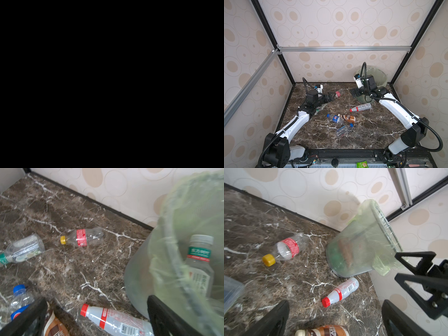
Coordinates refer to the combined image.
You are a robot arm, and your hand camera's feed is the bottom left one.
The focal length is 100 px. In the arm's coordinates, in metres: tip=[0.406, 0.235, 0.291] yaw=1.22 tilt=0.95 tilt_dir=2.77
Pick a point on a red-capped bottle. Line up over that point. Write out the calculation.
Red-capped bottle: at (117, 320)
Going straight down, the gripper lands at: (93, 300)
Error right in the image ≈ 0.063 m
Error up in the image ≈ -0.044 m
Image right, in the arm's axes = (cos(yaw), sin(yaw)) = (cos(1.22), sin(1.22)) = (0.344, 0.939)
Image up, in the arm's axes = (-sin(yaw), cos(yaw)) = (-0.939, 0.344)
Move = error right × image right + error up × image up = 0.063 × (0.344, 0.939) + (-0.044) × (-0.939, 0.344) = (0.063, 0.044) m
Goal = tip + move = (0.406, 0.235) + (0.063, 0.044) = (0.469, 0.279) m
Distance to move = √(0.063² + 0.044²) = 0.077 m
Lined up before moving (within 0.02 m)? 0.077 ≥ 0.02, so no
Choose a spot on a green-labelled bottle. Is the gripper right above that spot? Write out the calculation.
Green-labelled bottle: at (19, 251)
Going straight down, the gripper lands at: (93, 300)
Error right in the image ≈ -0.249 m
Error up in the image ≈ 0.137 m
Image right, in the arm's axes = (cos(yaw), sin(yaw)) = (cos(1.22), sin(1.22)) = (0.344, 0.939)
Image up, in the arm's axes = (-sin(yaw), cos(yaw)) = (-0.939, 0.344)
Move = error right × image right + error up × image up = -0.249 × (0.344, 0.939) + 0.137 × (-0.939, 0.344) = (-0.214, -0.187) m
Goal = tip + move = (0.406, 0.235) + (-0.214, -0.187) = (0.192, 0.048) m
Distance to move = √((-0.214)² + (-0.187)²) = 0.284 m
Lined up (within 0.02 m)? 0.284 ≥ 0.02, so no
